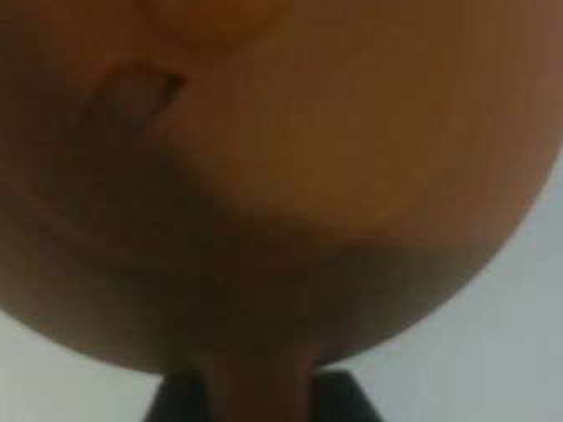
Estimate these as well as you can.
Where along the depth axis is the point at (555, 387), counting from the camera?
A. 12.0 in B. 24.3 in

A

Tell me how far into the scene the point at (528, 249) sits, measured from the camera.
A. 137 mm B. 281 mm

B

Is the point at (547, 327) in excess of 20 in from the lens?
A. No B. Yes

A

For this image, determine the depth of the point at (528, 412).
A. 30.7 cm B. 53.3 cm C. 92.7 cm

A

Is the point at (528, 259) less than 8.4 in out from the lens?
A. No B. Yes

A

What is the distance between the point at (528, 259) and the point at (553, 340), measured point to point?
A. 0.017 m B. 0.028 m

B

